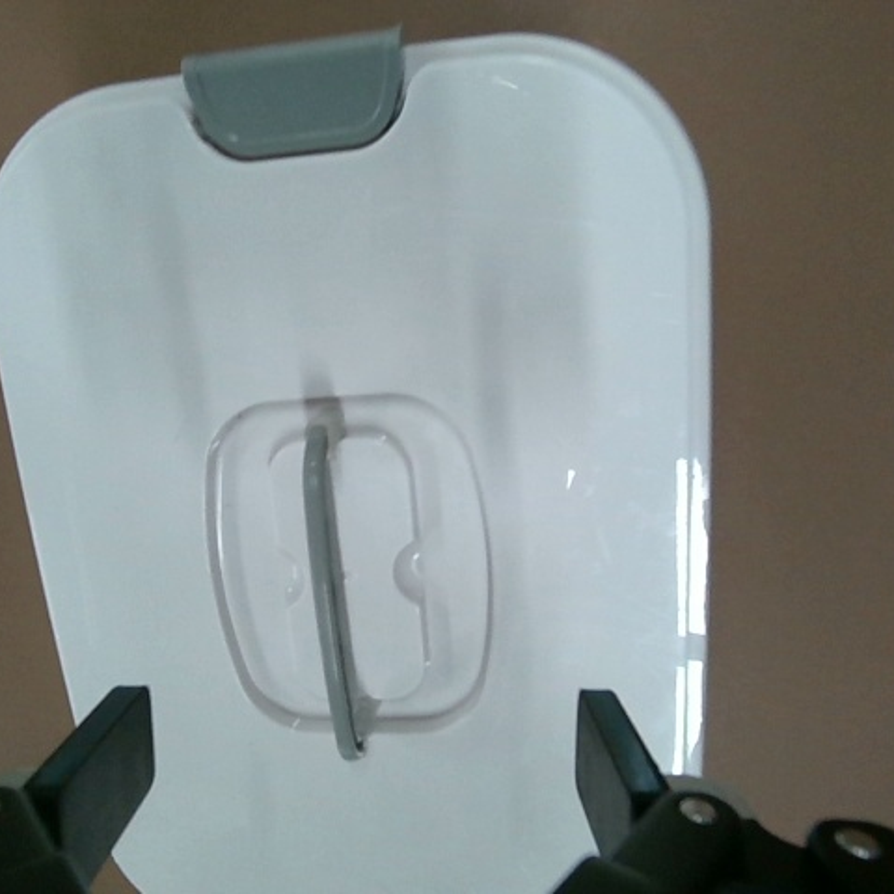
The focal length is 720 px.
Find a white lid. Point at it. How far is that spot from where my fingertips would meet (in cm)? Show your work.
Where the fingertips would meet: at (364, 728), depth: about 16.4 cm
White lid: at (554, 280), depth: about 21.5 cm
Forward = object depth - fingertip depth = 21.5 - 16.4 = 5.1 cm
Right of the fingertips: about 5.3 cm
Down from the fingertips: about -11.4 cm
Straight-line distance = sqrt(forward^2 + right^2 + down^2) = sqrt(5.1^2 + 5.3^2 + (-11.4)^2) = 13.6 cm
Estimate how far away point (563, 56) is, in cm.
19.9
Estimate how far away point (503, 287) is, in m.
0.217
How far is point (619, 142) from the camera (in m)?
0.203
